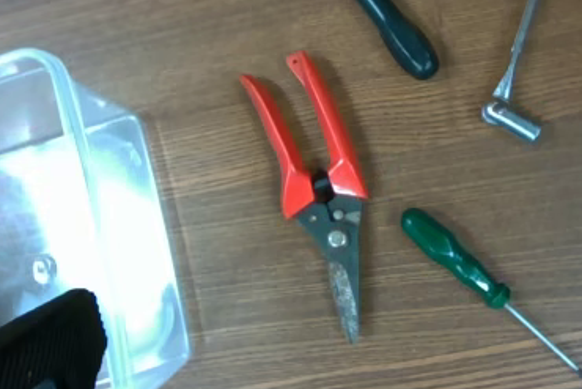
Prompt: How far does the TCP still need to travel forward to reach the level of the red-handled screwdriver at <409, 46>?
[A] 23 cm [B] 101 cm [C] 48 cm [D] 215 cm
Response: [A]

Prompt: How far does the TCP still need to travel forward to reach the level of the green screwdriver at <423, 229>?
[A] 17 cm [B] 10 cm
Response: [A]

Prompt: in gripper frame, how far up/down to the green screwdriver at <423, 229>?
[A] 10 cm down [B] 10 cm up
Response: [A]

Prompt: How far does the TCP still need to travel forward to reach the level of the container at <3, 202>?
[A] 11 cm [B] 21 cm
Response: [B]

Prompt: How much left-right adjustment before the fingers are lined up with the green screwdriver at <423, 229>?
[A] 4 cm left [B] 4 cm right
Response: [B]

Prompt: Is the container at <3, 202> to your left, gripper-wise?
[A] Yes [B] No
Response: [A]

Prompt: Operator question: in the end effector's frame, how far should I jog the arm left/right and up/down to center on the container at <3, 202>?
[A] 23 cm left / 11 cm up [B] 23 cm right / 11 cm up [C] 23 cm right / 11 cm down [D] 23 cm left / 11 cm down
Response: [D]

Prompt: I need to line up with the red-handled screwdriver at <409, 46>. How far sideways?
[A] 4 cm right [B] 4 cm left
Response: [A]

